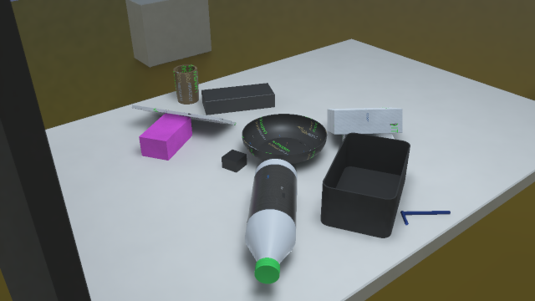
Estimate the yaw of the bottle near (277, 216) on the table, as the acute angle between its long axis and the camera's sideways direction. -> 86°
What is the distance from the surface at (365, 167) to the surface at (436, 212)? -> 15 centimetres
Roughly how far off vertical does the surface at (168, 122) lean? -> 90°
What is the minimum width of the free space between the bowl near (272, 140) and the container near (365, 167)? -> 4 centimetres
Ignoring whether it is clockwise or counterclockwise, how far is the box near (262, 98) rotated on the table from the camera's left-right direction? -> 14°
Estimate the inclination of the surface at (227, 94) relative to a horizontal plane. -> 1°
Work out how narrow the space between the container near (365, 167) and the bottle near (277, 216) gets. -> 4 centimetres
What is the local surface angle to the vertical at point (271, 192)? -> 87°
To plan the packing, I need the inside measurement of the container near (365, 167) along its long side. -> 16 centimetres
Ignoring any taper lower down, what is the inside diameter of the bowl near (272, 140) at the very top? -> 14 centimetres
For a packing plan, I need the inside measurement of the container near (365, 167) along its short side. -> 10 centimetres
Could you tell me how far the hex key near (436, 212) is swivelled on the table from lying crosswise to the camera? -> 1°
